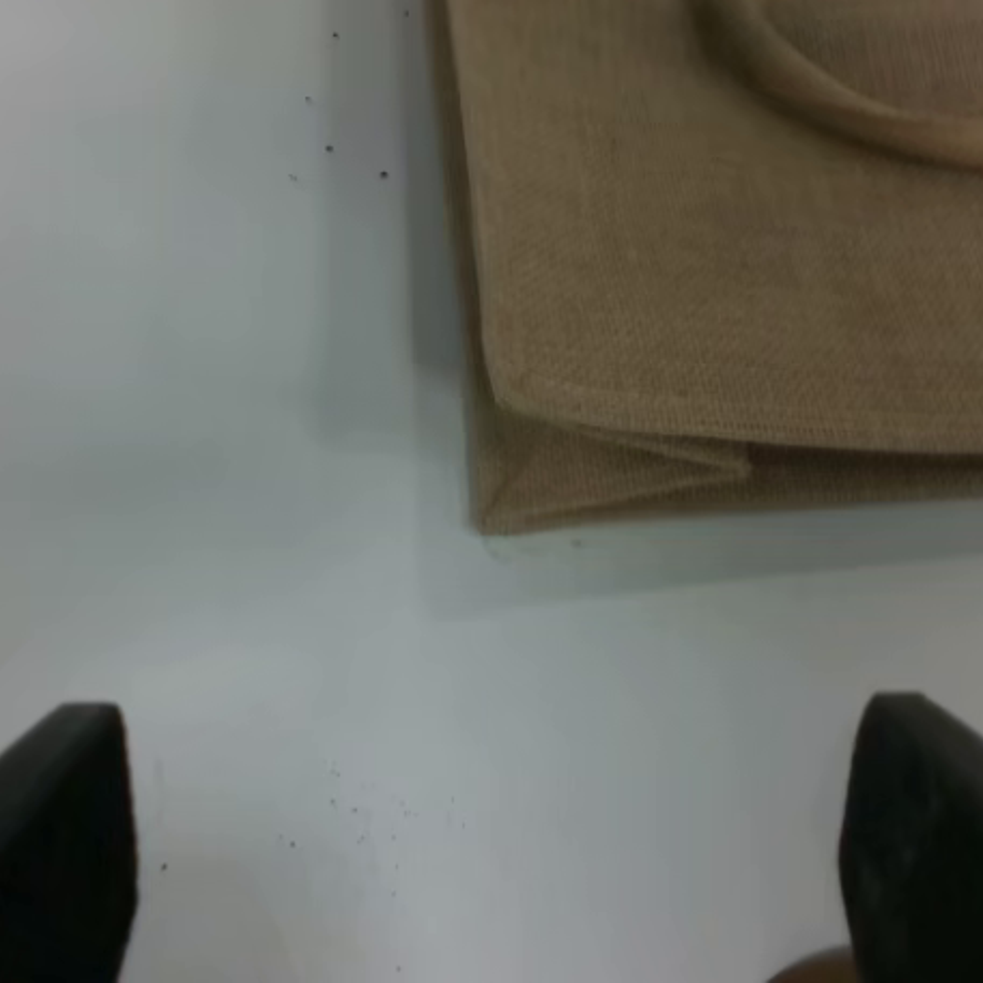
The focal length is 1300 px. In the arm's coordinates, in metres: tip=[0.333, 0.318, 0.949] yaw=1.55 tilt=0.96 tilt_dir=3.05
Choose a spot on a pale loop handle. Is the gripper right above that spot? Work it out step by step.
Pale loop handle: at (779, 69)
Where the gripper would land: below the image
Offset right in the image ≈ 0.124 m
Offset up in the image ≈ 0.304 m
Image right, in the arm's axes = (cos(yaw), sin(yaw)) = (cos(1.55), sin(1.55)) = (0.021, 1.000)
Image up, in the arm's axes = (-sin(yaw), cos(yaw)) = (-1.000, 0.021)
Move = offset right × image right + offset up × image up = 0.124 × (0.021, 1.000) + 0.304 × (-1.000, 0.021) = (-0.301, 0.130) m
New position = tip + move = (0.333, 0.318) + (-0.301, 0.130) = (0.032, 0.448) m
Distance to move = √((-0.301)² + 0.130²) = 0.328 m
Lined up (within 0.02 m)? 0.328 ≥ 0.02, so no
